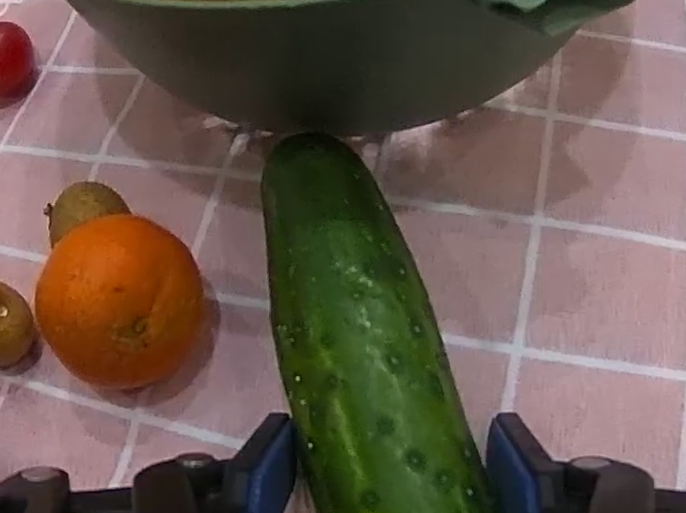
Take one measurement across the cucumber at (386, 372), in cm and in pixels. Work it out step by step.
True span ≈ 3.2 cm
Edge pixels: (289, 404), (445, 354)
Span in pixels = √((445 - 289)² + (404 - 354)²) = 164 px
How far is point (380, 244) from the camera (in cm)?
14.8
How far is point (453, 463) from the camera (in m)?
0.122
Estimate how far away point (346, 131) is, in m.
0.183
